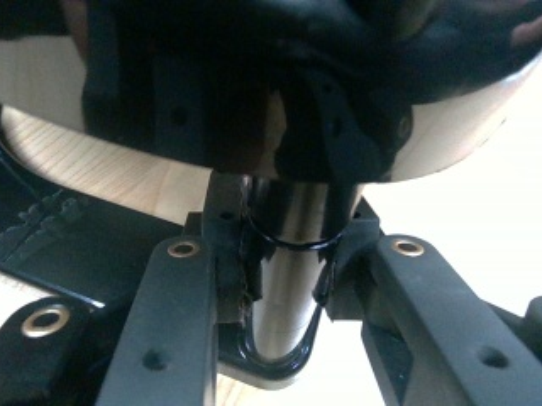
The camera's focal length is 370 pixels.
(1) The spot at (x=481, y=173) closer than the spot at (x=480, y=286)? (yes/no)
Solution: No
(2) In three-dimensional space, how far apart are the spot at (x=434, y=83) and the spot at (x=480, y=286), in millimeters?
Solution: roughly 120 millimeters
(3) I need to know which of the spot at (x=434, y=83) and the spot at (x=348, y=230) is farther from the camera.
Solution: The spot at (x=348, y=230).
(4) Between the spot at (x=475, y=246) and the spot at (x=530, y=323), which is nearer the lens?
Solution: The spot at (x=530, y=323), it seems.
(5) How far into the scene is the spot at (x=529, y=186), counting from the camera, in millimeters?
Solution: I'd estimate 167 millimeters.
(6) need distance the spot at (x=529, y=186) to the spot at (x=348, y=230)
Measure in millimeters.
Solution: 132 millimeters
(7) Say how far the spot at (x=481, y=173) is from the spot at (x=475, y=246). Measure in millimeters.
Solution: Around 41 millimeters, point to point.
